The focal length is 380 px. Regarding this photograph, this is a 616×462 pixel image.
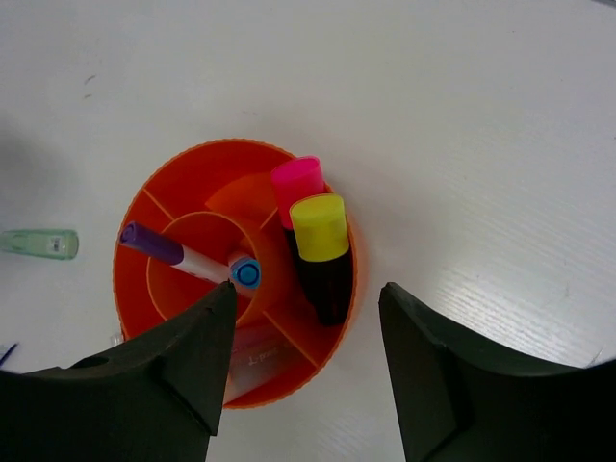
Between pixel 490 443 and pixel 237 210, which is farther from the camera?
pixel 237 210

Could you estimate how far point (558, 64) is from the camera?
0.262 m

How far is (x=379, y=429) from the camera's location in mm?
275

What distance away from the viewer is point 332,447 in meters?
0.282

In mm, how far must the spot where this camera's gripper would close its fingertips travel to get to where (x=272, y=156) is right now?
97

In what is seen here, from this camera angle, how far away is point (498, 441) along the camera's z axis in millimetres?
61

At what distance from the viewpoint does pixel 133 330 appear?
225 millimetres

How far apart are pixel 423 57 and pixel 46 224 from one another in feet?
1.211

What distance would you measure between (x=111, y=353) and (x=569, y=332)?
27.5 cm

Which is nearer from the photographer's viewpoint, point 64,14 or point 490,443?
point 490,443

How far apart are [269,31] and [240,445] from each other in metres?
0.340

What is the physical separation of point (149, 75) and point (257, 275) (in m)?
0.273

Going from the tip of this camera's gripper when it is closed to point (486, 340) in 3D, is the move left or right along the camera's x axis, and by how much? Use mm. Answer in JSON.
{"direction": "right", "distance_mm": 44}

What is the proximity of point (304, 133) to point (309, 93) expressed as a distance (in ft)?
0.107

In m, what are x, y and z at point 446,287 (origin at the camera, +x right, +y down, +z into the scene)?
(0.094, 0.037, 0.270)

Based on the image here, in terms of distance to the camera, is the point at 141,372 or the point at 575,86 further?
the point at 575,86

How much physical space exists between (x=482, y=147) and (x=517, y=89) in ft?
0.157

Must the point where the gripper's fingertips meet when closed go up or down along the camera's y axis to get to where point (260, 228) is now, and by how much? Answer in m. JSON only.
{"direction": "up", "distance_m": 0.025}

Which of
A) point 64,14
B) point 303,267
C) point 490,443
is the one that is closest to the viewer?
point 490,443

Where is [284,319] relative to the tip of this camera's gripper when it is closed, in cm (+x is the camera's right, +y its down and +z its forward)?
(-1.4, 2.4, 5.8)

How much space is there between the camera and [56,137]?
36.3 centimetres

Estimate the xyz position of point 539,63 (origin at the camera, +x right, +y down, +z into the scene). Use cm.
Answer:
(15.9, -12.2, 26.5)

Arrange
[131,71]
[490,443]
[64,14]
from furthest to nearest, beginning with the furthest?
[64,14], [131,71], [490,443]

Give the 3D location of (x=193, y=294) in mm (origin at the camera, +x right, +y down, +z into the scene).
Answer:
(-69, 33, 215)

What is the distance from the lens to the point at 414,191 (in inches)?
11.01

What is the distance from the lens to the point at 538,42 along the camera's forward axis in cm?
26.6

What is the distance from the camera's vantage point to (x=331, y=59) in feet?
0.989
